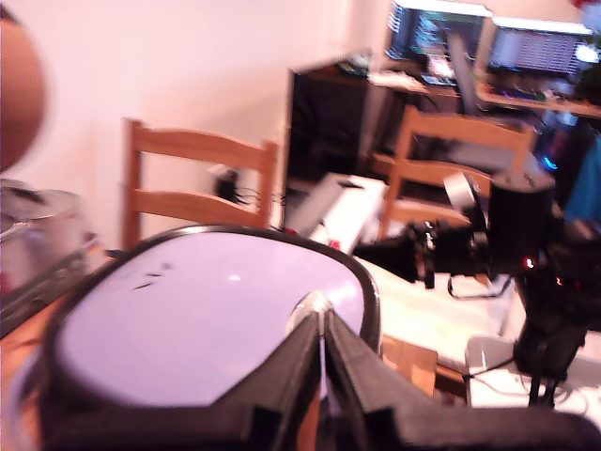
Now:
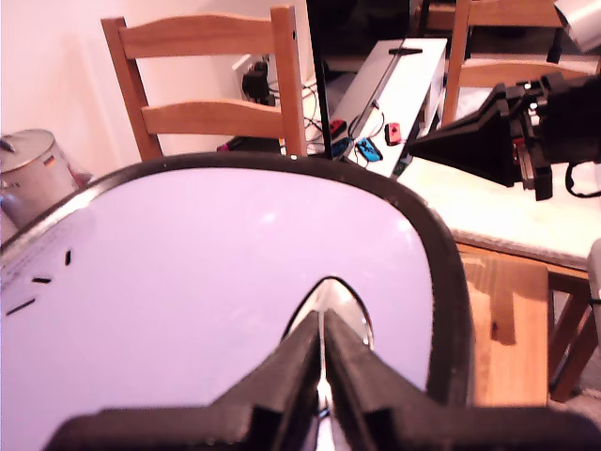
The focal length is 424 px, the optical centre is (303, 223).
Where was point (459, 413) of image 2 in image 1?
on the gripper
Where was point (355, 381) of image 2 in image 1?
on the gripper
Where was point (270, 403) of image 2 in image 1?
on the gripper
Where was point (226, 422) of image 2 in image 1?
on the gripper
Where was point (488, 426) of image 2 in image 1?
on the gripper
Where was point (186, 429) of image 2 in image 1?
on the gripper
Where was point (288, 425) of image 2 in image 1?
on the gripper
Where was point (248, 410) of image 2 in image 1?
on the gripper
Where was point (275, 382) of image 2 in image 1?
on the gripper
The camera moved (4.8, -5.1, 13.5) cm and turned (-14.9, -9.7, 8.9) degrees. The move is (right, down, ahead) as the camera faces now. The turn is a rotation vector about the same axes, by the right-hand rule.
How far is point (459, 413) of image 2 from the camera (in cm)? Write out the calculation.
In image 1: it moves with the camera, so can't triangulate
Estimated depth ≈ 5.6 cm
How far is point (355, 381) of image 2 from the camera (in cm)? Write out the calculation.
In image 1: it moves with the camera, so can't triangulate
Estimated depth ≈ 8.7 cm
